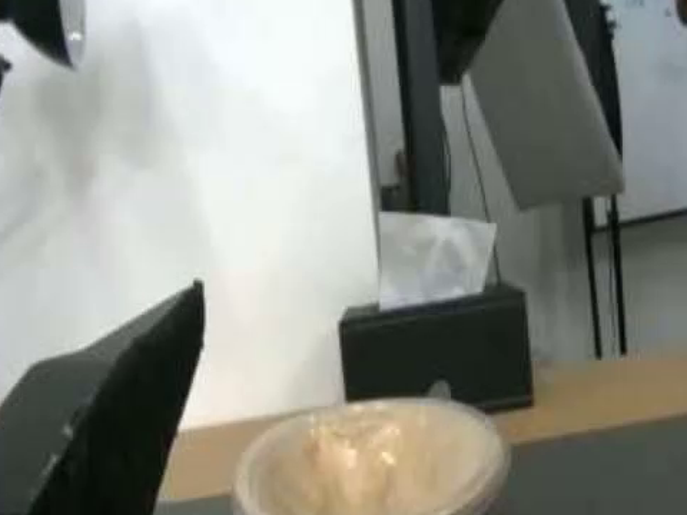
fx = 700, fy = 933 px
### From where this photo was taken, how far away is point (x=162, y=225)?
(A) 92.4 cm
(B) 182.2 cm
(A) 92.4 cm

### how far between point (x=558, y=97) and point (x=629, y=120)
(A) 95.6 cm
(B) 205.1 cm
(A) 95.6 cm

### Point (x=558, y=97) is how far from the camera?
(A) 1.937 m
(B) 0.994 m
(A) 1.937 m

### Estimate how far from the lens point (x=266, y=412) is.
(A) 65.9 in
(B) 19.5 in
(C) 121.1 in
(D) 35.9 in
(D) 35.9 in

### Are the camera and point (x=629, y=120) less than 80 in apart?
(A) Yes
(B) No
(B) No

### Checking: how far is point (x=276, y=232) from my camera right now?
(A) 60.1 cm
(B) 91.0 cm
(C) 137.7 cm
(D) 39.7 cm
(B) 91.0 cm

